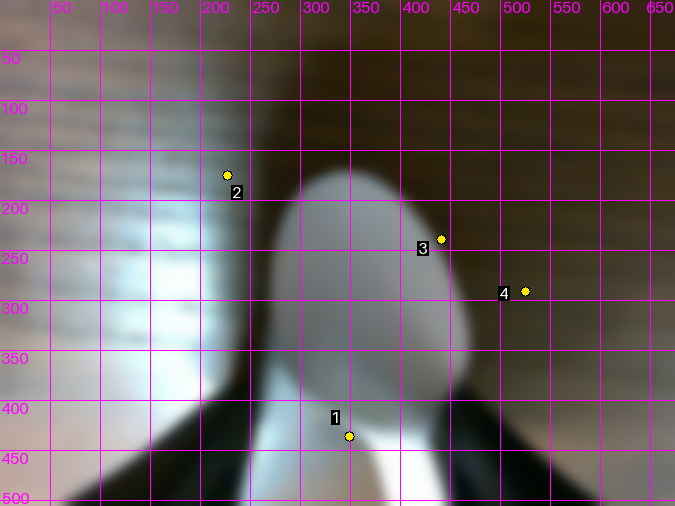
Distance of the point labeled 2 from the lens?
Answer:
Approx. 78 millimeters.
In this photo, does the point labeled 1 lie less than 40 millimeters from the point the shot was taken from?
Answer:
No.
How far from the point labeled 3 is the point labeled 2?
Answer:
Approx. 39 millimeters.
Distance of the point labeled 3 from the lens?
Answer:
Approx. 82 millimeters.
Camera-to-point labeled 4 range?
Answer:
Approx. 85 millimeters.
